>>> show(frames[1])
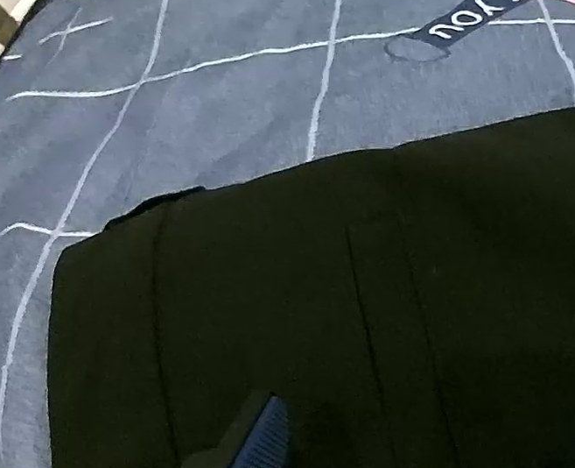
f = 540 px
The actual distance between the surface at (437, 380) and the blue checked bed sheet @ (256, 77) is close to 21 centimeters.
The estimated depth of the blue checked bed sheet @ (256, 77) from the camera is 29 centimeters.
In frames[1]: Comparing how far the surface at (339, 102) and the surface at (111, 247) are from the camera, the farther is the surface at (339, 102).
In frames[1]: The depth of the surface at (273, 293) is 16 centimeters.
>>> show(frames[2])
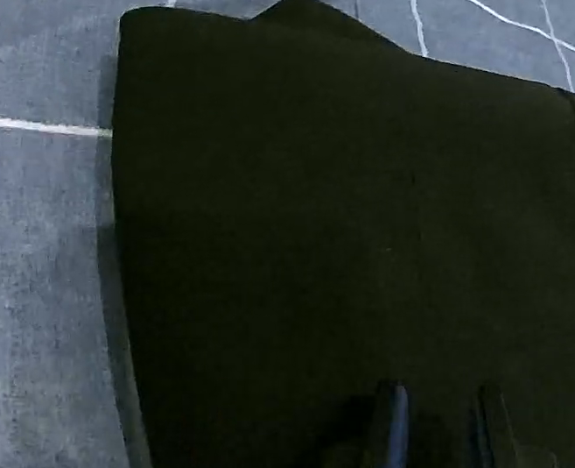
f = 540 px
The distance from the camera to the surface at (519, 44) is 29 centimeters.
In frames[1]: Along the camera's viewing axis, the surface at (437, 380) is 14 centimeters out.
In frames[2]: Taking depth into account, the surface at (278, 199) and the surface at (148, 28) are 7 centimeters apart.
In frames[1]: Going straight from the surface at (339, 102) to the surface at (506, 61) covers 9 centimeters.
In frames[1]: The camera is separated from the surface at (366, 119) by 25 centimeters.
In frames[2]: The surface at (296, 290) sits 15 centimeters from the camera.
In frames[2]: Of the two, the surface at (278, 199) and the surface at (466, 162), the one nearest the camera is the surface at (278, 199).
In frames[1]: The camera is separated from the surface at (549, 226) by 15 centimeters.
